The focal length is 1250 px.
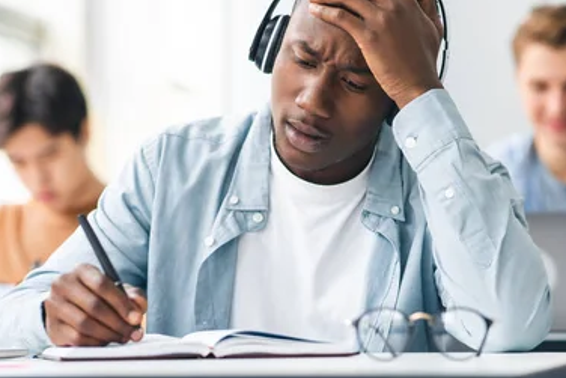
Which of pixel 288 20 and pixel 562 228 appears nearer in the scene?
pixel 288 20

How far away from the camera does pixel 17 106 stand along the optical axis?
11.3ft

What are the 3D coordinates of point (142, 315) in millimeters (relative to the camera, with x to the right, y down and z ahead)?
(-164, 147, 1450)

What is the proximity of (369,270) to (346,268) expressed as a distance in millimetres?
40

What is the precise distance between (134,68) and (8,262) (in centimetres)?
229

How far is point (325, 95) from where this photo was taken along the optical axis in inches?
67.6

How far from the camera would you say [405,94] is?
5.34ft

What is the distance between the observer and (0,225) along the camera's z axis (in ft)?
11.9

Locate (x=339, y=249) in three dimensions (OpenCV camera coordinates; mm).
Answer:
(81, 87, 1795)

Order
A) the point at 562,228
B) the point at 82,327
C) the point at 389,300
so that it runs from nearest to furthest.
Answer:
the point at 82,327, the point at 389,300, the point at 562,228

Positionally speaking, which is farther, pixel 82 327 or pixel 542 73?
pixel 542 73

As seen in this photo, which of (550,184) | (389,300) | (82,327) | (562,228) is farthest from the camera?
(550,184)

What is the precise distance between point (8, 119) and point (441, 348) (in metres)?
2.30

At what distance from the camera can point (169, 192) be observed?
1786 mm

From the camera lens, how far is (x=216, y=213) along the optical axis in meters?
1.77

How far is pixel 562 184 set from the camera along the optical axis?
341cm

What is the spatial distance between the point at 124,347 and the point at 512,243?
1.73ft

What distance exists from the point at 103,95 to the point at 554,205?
9.21 ft

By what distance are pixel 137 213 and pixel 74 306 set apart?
40cm

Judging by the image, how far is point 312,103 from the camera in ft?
5.61

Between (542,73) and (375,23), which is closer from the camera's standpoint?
(375,23)

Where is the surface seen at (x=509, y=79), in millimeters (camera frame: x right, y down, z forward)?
(837, -406, 4611)

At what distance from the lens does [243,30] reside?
367 centimetres
